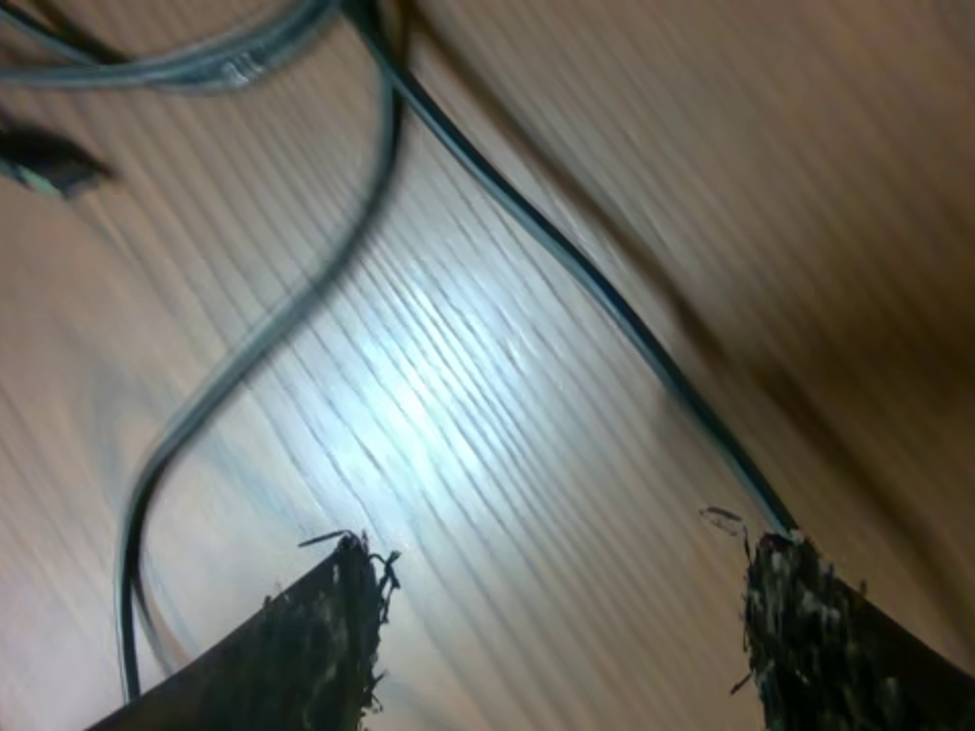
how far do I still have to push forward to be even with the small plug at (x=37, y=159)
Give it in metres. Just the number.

0.113

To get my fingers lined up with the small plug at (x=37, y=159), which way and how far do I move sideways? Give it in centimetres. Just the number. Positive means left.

14.1

